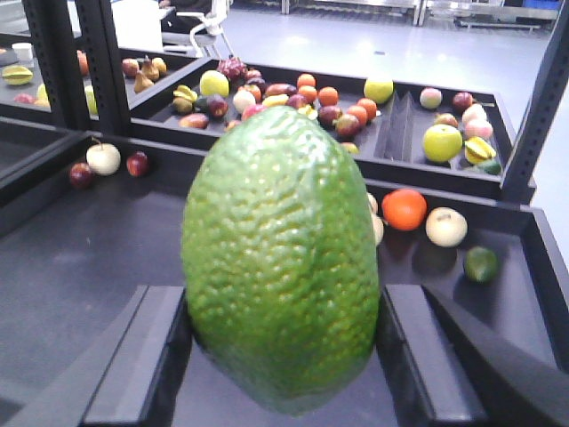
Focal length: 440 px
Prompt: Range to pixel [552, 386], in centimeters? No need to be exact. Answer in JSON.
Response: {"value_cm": 7}

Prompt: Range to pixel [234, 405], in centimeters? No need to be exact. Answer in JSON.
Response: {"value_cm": 64}

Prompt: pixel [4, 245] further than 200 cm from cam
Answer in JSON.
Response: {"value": false}

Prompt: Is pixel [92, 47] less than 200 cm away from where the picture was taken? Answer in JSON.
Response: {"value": true}

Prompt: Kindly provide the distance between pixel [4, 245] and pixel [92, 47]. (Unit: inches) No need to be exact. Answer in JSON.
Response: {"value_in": 21}

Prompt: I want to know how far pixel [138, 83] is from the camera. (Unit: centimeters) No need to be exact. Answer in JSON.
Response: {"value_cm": 165}

